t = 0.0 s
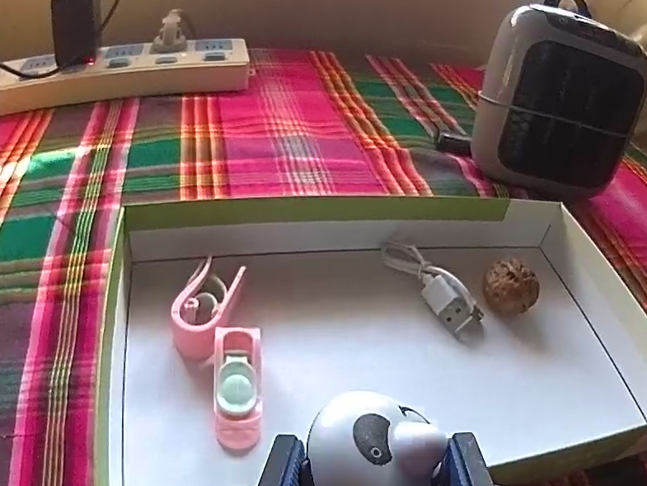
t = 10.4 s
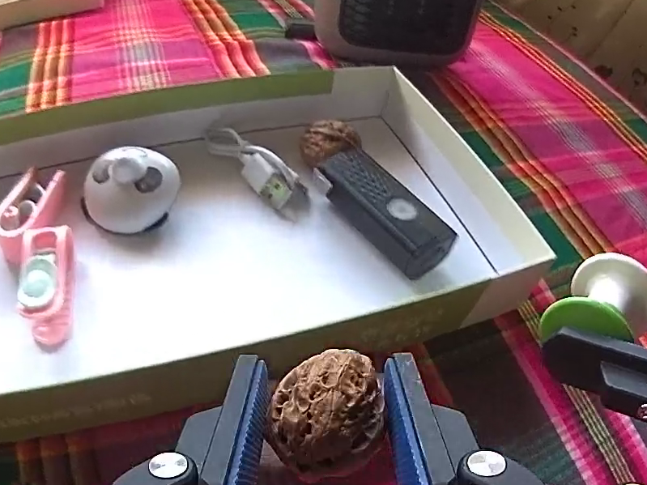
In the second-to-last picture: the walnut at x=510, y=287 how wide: Around 3.0 cm.
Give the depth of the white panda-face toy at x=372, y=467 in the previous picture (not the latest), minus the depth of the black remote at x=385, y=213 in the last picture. -9.5 cm.
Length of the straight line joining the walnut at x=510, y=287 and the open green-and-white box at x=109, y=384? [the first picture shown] Around 18.3 cm.
